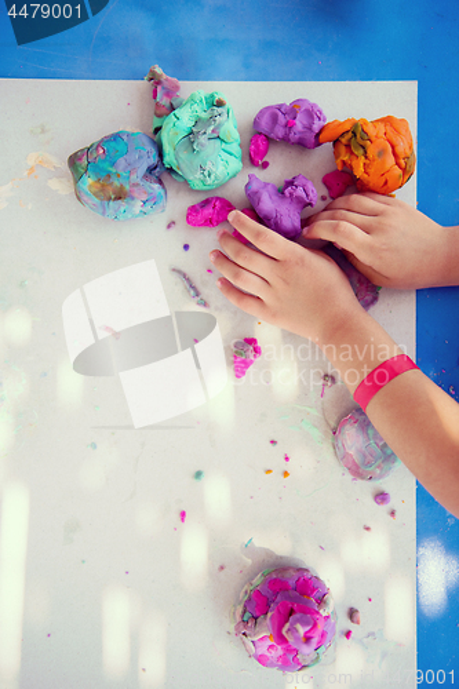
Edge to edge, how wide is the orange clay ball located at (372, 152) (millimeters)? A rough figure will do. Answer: 56 mm
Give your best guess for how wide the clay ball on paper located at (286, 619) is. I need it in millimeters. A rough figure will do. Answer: 70 mm
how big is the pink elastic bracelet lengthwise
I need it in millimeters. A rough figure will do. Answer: 45 mm
